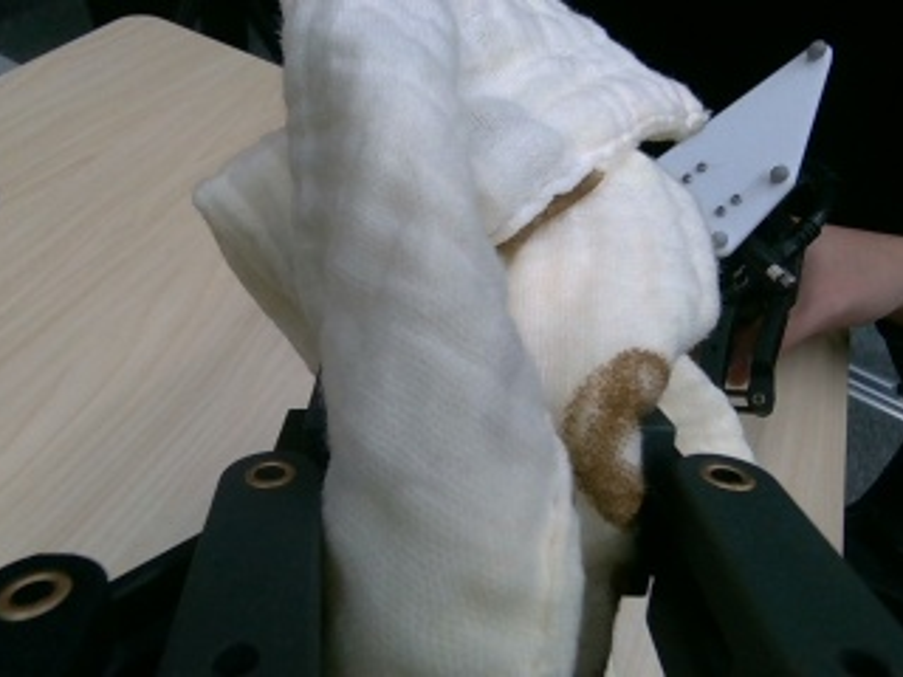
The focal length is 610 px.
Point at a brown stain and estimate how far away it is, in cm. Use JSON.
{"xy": [619, 390], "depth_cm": 7.8}
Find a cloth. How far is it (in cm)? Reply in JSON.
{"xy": [461, 241], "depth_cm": 6.5}
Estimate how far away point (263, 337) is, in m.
0.328
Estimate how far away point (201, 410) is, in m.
0.296
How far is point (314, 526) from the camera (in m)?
0.066
